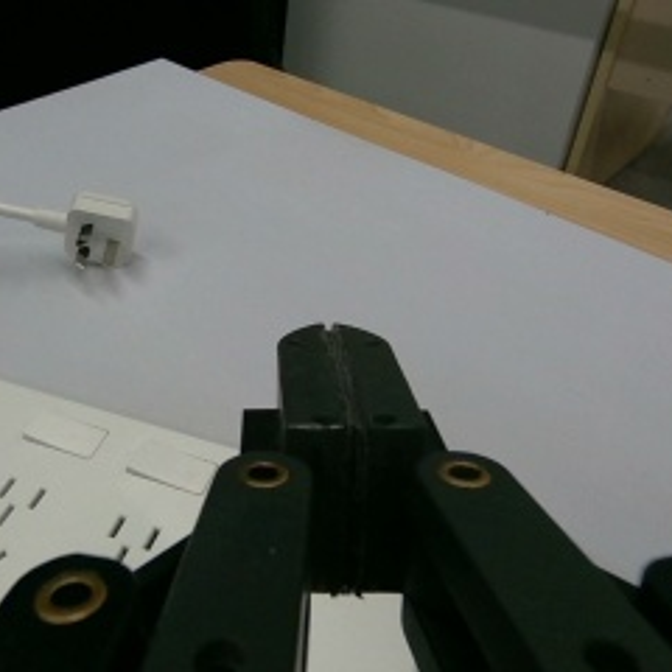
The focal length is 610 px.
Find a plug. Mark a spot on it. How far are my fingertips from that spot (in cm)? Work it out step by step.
Where the fingertips would meet: at (324, 371), depth: about 11.2 cm
Plug: at (102, 217), depth: about 31.7 cm
Ahead = object depth - fingertip depth = 31.7 - 11.2 = 20.5 cm
Right of the fingertips: about -9.9 cm
Down from the fingertips: about -6.8 cm
Straight-line distance = sqrt(ahead^2 + right^2 + down^2) = sqrt(20.5^2 + (-9.9)^2 + (-6.8)^2) = 23.8 cm
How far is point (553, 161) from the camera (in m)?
1.363
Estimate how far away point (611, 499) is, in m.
0.225
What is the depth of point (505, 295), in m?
0.313
